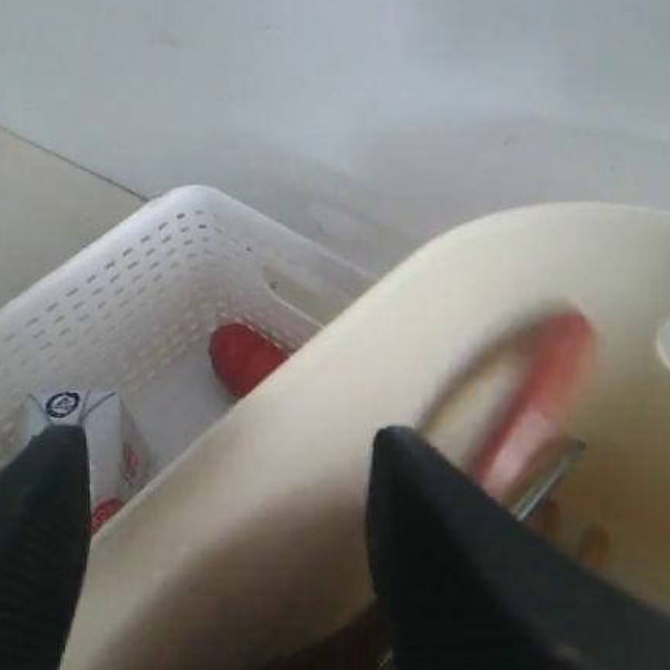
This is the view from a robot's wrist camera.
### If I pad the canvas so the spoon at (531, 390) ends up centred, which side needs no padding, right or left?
left

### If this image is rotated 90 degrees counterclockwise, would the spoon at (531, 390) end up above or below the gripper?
above

